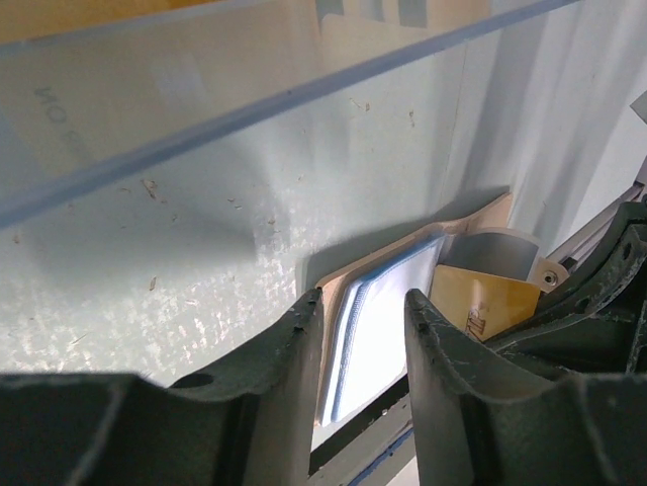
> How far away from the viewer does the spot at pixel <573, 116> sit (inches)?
10.8in.
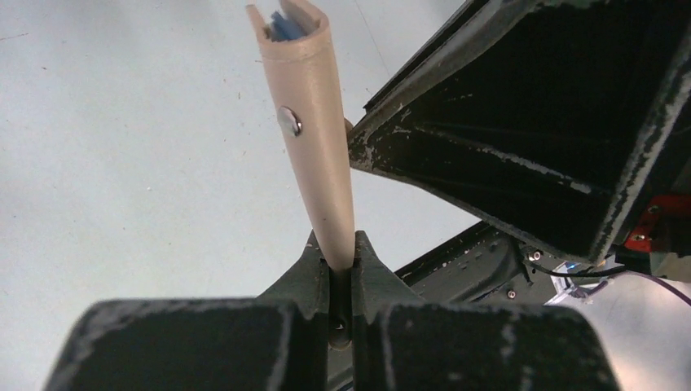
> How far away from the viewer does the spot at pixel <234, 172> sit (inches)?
12.3in.
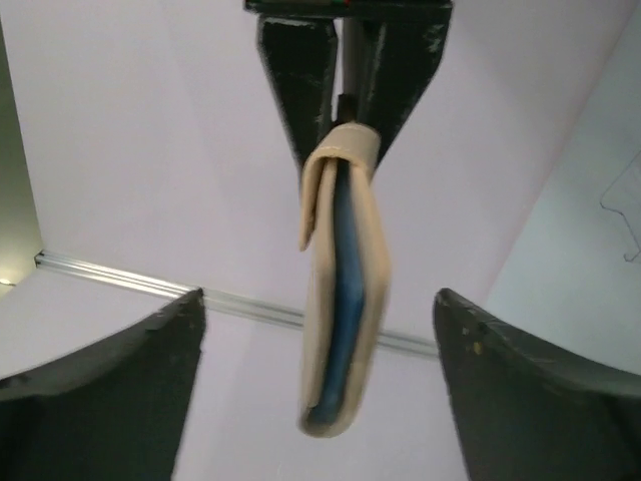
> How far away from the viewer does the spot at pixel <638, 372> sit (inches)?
16.9in.
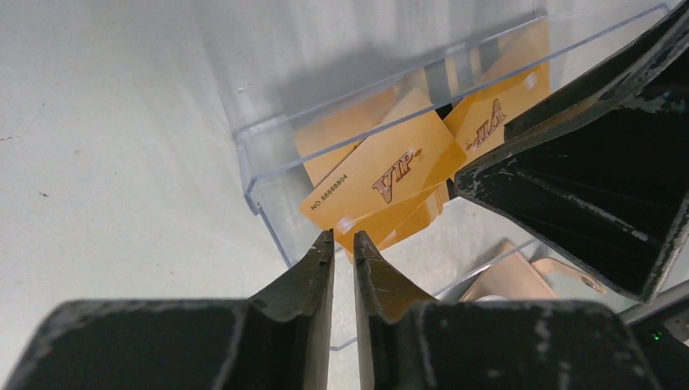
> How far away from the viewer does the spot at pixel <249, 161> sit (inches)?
7.0in.
